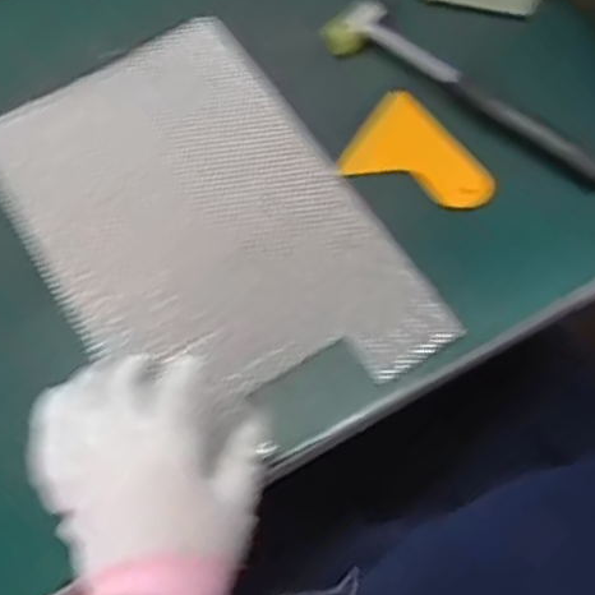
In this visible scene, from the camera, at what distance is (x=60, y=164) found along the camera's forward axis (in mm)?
584

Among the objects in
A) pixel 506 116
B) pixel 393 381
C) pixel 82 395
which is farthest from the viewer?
pixel 506 116

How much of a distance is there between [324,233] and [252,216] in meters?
0.053

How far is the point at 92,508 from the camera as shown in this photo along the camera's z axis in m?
0.395

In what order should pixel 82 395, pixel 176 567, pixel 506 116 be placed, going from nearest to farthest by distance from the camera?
1. pixel 176 567
2. pixel 82 395
3. pixel 506 116

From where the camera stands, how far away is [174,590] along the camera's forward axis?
1.239ft

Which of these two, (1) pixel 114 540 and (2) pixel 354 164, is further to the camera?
(2) pixel 354 164

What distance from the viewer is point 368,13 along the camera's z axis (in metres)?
0.605

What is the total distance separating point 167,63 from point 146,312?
0.184m

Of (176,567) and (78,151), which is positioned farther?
(78,151)

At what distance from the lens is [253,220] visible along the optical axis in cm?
56.7

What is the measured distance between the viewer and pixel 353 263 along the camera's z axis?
54.2 cm

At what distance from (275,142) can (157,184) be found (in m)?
0.088

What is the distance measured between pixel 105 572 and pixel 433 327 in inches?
9.58

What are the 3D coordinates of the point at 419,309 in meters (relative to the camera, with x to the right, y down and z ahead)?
(0.078, 0.008, 0.522)

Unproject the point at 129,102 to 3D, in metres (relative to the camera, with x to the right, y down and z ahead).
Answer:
(-0.119, -0.138, 0.586)

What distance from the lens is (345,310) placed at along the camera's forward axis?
0.532 meters

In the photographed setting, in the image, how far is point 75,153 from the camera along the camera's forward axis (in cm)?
58.6

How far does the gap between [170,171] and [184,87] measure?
61 millimetres

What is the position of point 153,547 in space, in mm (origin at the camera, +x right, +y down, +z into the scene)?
(-66, 115, 382)

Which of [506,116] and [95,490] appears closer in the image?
[95,490]

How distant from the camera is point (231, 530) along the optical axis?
403mm

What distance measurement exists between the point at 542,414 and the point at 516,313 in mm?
80
